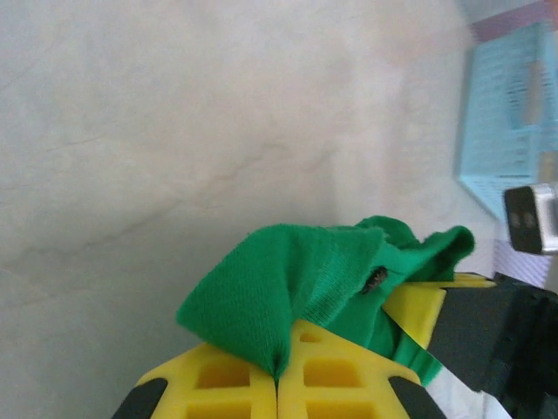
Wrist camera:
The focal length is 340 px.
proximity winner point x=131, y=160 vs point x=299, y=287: Point x=299, y=287.
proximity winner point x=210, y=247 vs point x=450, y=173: Point x=210, y=247.
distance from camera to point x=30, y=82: 11.7 cm.
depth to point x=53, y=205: 12.2 cm.
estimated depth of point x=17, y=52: 11.4 cm.
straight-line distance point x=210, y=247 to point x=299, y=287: 9.2 cm.
